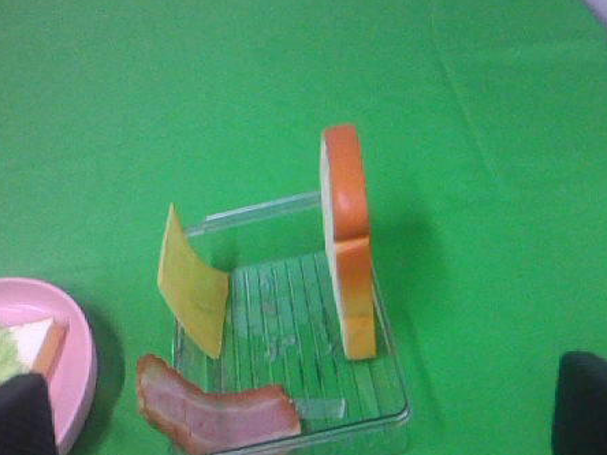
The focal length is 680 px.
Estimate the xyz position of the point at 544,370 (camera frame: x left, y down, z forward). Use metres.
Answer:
(-0.143, 0.085, 0.410)

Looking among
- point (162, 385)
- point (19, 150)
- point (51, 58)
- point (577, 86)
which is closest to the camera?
point (162, 385)

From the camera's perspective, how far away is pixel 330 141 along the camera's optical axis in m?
0.382

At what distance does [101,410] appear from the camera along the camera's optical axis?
0.453 meters

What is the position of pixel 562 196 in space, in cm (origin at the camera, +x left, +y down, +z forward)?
(-19.0, -2.3, 50.7)

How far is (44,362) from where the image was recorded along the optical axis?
47.7 centimetres

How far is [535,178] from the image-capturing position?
525mm

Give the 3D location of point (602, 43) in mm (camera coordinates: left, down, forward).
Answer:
(-270, -167, 631)

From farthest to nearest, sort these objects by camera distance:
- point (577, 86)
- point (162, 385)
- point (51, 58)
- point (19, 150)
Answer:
point (51, 58) → point (19, 150) → point (577, 86) → point (162, 385)

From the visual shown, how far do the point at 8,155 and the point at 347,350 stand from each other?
0.449m

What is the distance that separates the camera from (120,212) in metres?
0.596

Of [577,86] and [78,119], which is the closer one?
[577,86]

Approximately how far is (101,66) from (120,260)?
0.330 meters

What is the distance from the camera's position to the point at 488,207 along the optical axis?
51.4 centimetres

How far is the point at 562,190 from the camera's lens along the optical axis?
1.674ft

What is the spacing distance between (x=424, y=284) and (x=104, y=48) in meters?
0.535

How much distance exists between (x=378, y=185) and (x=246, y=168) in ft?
0.403

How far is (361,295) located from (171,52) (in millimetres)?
488

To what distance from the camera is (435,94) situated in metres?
0.626

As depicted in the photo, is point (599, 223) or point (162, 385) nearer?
point (162, 385)

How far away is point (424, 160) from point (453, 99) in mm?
86

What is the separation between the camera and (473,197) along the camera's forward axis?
52.4 cm

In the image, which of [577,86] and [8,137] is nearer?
[577,86]
